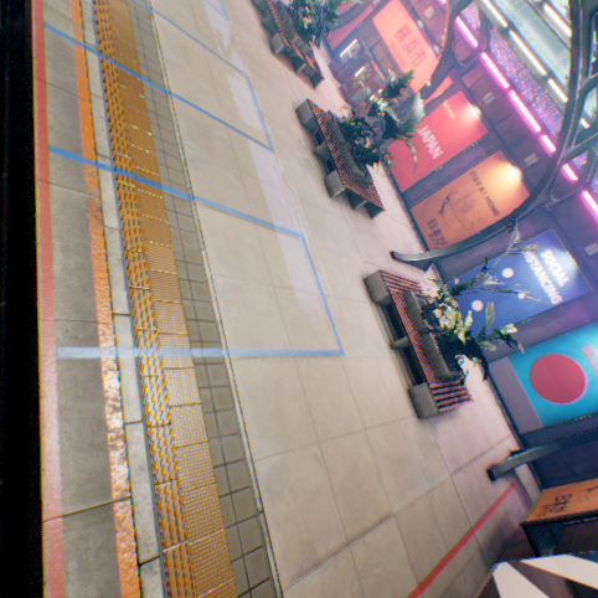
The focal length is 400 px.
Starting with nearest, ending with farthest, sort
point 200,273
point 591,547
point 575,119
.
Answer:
point 200,273, point 591,547, point 575,119

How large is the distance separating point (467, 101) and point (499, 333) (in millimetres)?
12126

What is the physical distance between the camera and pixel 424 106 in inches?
702

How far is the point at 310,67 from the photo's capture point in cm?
1569

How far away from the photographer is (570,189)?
13.1 m

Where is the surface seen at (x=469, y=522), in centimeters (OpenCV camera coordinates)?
(392, 510, 930)

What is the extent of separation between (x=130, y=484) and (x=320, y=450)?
10.6ft

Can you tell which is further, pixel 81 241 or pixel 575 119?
pixel 575 119

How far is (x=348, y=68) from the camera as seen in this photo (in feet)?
66.1

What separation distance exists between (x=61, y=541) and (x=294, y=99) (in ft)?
46.7

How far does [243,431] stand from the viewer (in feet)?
19.1

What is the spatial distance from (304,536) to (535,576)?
3.37 m

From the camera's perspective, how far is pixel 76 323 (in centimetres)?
476

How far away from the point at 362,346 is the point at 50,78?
781 centimetres

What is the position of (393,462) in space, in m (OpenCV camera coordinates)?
(1.93, 3.28, 8.18)

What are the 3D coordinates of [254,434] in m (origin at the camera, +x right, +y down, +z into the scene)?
(-0.63, 1.95, 5.90)

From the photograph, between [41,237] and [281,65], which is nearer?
[41,237]

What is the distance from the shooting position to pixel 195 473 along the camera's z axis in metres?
4.99

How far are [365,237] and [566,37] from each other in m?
7.04

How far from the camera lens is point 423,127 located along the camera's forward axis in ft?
58.8

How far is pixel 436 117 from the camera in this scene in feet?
57.6

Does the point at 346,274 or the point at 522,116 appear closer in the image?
the point at 346,274

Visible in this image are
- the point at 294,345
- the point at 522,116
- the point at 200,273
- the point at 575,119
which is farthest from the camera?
the point at 522,116
